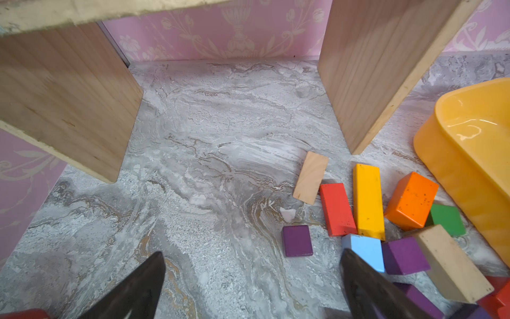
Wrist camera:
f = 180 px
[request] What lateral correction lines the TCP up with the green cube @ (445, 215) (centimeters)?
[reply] 22.6 centimeters to the right.
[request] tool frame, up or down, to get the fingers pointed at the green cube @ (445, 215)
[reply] Down.
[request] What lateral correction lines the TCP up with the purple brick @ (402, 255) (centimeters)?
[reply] 15.4 centimeters to the right.
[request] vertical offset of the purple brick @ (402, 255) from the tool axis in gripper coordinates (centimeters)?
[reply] 8.0 centimeters down.
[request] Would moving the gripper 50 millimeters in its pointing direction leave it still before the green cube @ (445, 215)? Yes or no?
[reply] Yes.
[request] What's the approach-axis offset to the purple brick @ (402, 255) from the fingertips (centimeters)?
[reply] 5.9 centimeters.
